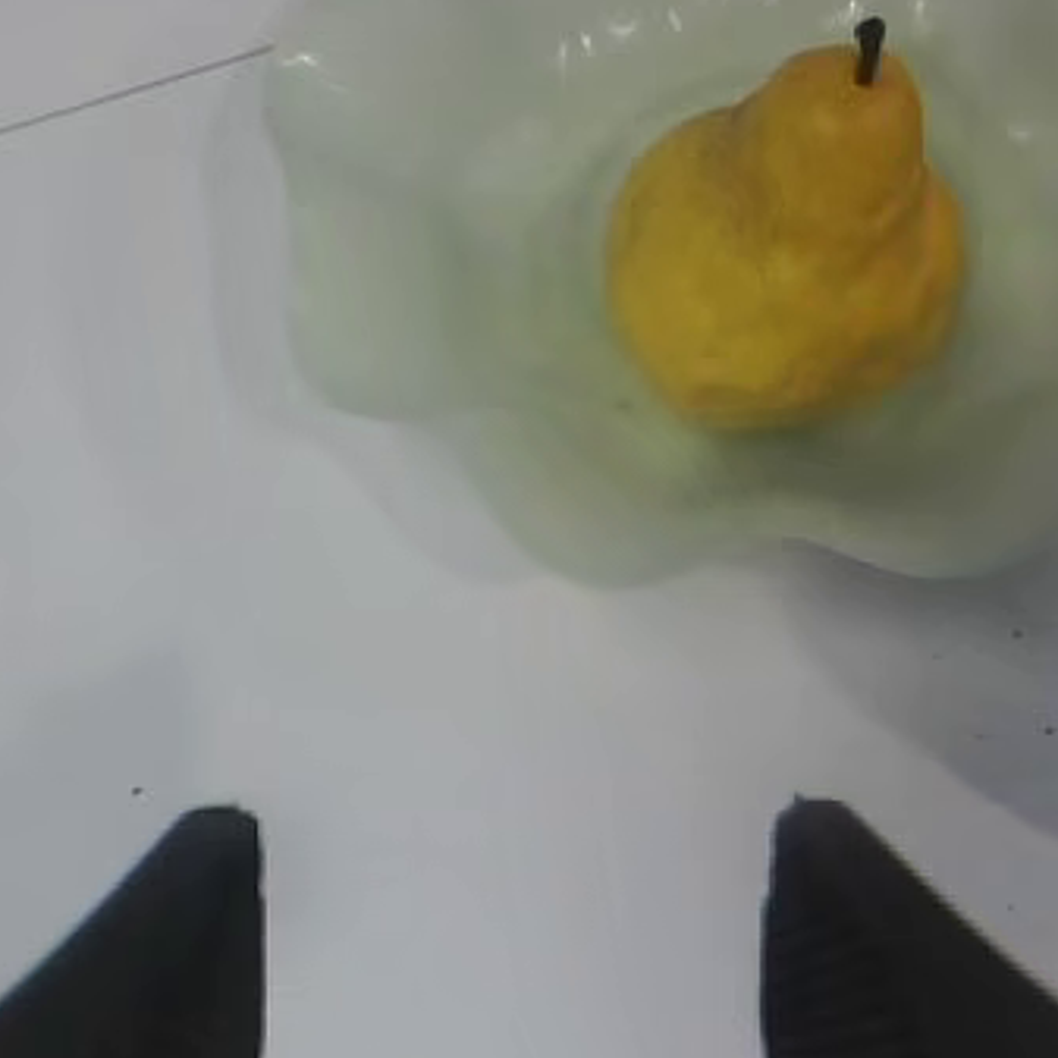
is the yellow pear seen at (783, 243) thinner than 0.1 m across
Yes.
